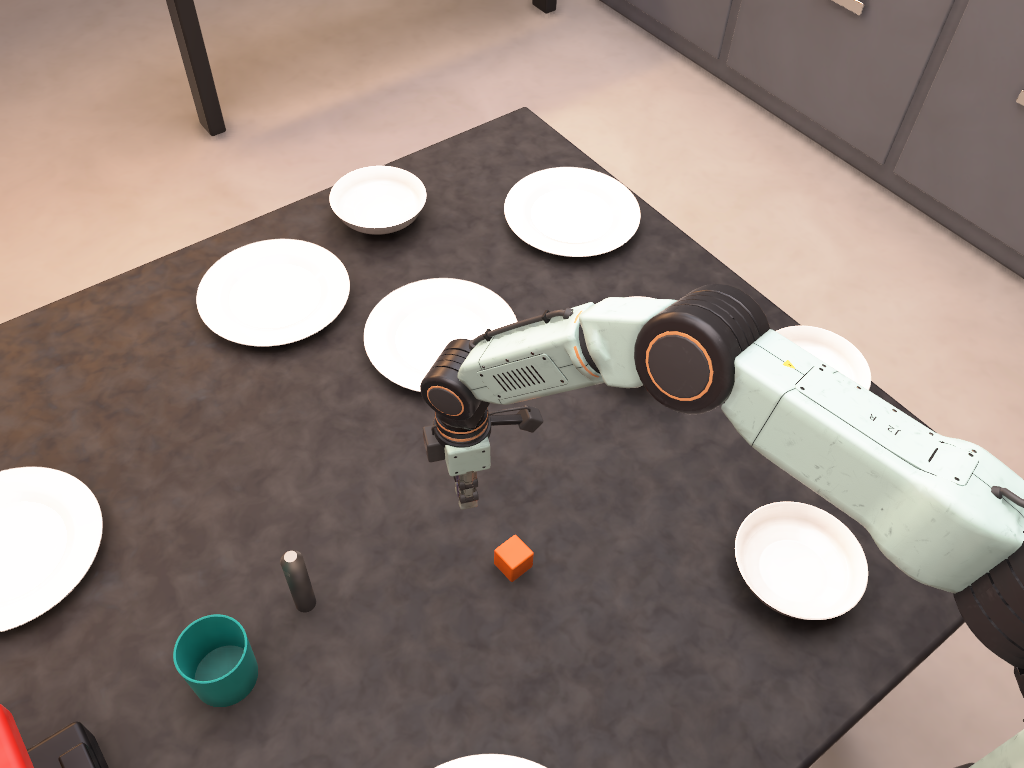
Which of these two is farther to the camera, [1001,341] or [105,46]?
[105,46]

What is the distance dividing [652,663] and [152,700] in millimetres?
635

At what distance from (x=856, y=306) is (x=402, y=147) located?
1591mm

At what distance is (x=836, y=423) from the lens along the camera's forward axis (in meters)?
0.72

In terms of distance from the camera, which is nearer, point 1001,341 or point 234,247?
point 234,247

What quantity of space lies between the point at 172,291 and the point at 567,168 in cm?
78.4

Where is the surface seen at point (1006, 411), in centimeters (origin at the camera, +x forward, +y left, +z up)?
(247.6, -135.9, -7.6)

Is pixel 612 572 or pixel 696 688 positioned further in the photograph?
pixel 612 572

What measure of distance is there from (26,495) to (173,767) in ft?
1.54

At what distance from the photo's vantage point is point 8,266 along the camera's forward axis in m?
2.70

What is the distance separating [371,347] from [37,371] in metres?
0.54

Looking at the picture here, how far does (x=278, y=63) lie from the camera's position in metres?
3.43

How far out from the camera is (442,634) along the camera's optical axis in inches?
46.95

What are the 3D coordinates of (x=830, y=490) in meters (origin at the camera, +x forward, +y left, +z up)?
(0.736, -0.260, -0.087)

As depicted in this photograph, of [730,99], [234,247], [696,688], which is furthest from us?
[730,99]

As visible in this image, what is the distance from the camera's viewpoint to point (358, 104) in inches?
129.20

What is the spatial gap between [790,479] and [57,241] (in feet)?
7.81

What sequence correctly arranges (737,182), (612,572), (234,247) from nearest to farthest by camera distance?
(612,572) < (234,247) < (737,182)

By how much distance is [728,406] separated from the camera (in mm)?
766

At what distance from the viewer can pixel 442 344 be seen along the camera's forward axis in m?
1.51

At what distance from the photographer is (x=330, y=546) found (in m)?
1.27

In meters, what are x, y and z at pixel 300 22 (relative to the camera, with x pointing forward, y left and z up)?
(3.622, 0.850, 1.453)

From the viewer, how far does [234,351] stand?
4.885 ft
